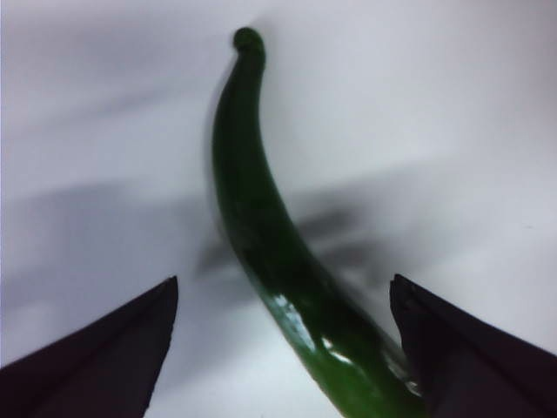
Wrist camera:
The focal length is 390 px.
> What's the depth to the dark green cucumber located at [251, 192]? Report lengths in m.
0.13m
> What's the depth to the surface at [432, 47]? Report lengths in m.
0.17m
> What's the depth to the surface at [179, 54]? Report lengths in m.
0.16m
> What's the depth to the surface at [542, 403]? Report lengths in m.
0.07m
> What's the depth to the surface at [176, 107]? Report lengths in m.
0.16m
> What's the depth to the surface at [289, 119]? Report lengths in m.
0.16m
